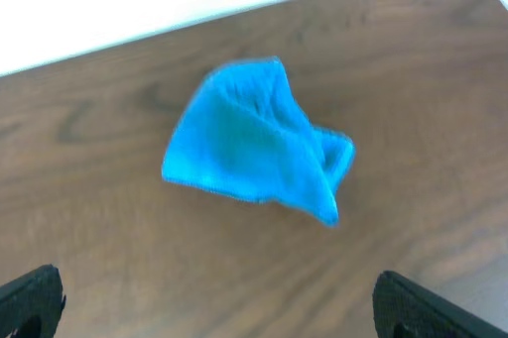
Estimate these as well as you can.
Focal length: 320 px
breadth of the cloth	16.3 centimeters
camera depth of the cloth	27.4 centimeters
